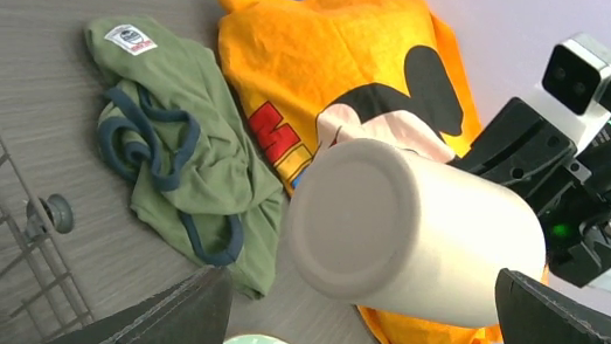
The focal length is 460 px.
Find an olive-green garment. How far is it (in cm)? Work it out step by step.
Position in the image: (173, 137)
Opposite edges: (113, 17), (256, 296)
Apparent size = √((256 − 113)² + (296 − 17)²) = 314 px
Real size ≈ 35.2 cm
Distance = focal length × real size / apparent size = 460 × 35.2 / 314 = 51.6 cm
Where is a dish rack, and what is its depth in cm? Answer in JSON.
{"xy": [42, 304], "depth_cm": 35.9}
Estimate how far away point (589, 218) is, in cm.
33.9
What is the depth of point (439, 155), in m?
0.725
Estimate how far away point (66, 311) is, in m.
0.371
